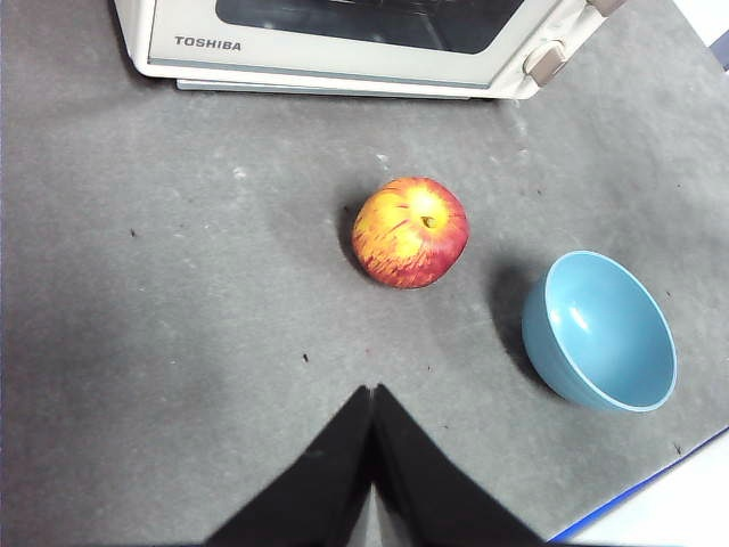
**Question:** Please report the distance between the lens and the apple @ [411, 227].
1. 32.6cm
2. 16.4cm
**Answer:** 1

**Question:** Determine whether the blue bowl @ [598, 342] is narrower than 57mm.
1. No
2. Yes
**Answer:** 1

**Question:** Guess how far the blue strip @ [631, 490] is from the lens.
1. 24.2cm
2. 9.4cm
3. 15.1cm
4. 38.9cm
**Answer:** 4

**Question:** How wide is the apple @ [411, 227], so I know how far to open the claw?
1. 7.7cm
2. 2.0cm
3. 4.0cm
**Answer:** 1

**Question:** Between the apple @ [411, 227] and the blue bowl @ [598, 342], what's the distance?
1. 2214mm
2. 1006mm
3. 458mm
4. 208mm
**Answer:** 4

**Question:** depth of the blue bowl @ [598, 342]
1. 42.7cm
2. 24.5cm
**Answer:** 1

